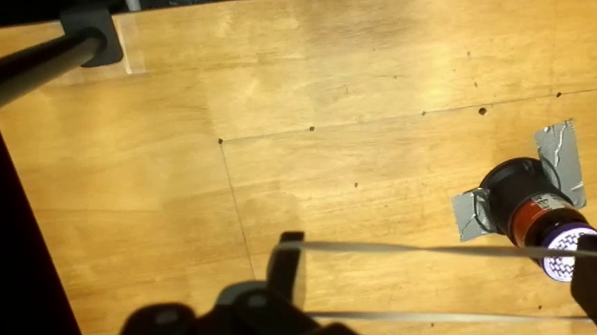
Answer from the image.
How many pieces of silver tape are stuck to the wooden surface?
Two pieces.
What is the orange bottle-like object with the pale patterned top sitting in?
It is sitting in a black holder on the wooden surface.
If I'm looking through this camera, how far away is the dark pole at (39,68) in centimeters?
approx. 39.9 centimeters
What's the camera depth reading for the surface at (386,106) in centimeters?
approx. 56.6 centimeters
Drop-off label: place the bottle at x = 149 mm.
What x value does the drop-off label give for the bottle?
The label gives an x value of 149 mm.
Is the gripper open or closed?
The gripper is open.
